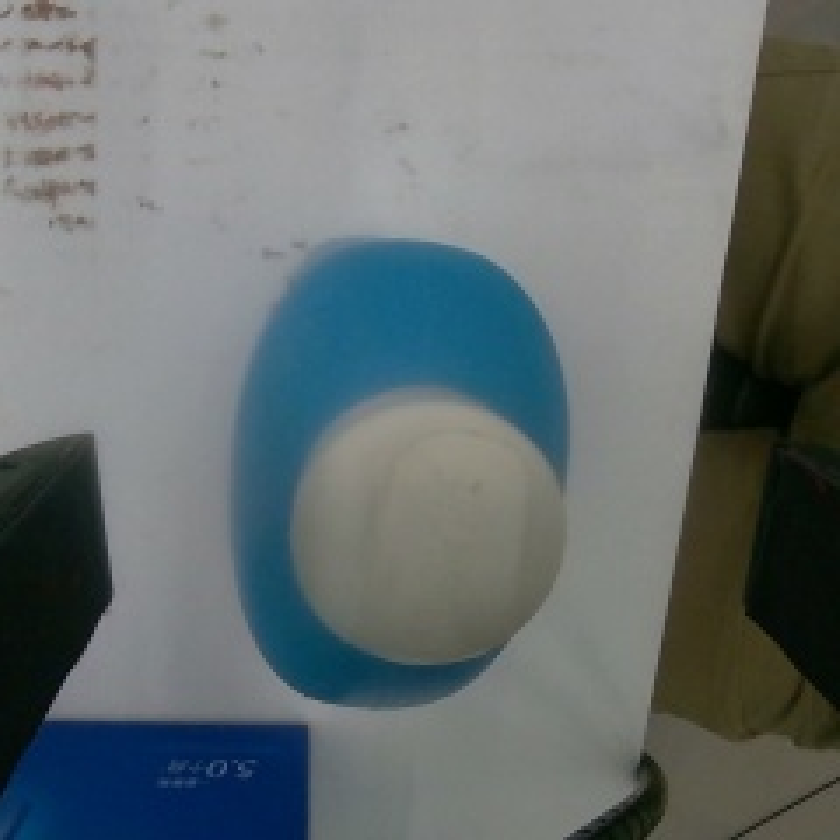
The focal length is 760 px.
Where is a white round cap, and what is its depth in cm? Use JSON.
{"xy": [432, 554], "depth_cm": 8.1}
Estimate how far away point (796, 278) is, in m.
0.392
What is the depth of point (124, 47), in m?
0.246
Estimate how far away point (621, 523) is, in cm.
29.1
